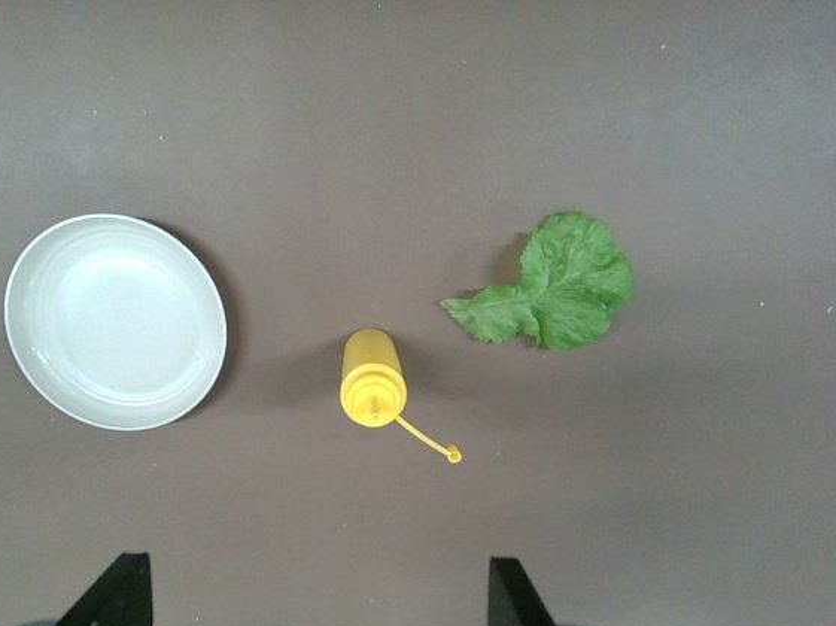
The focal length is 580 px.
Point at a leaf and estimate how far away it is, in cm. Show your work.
Position in the image: (570, 294)
Endpoints: (492, 342), (616, 244)
Size in the image = sqrt((616 - 492)^2 + (342 - 244)^2) = 158 px
Real size: about 14.0 cm
Depth = focal length * real size / size in the image = 580 * 14.0 / 158 = 51.4 cm
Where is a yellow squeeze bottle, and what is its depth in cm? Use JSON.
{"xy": [374, 394], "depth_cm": 39.9}
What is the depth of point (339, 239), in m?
0.519
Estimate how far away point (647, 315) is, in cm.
53.9
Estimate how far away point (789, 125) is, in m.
0.494
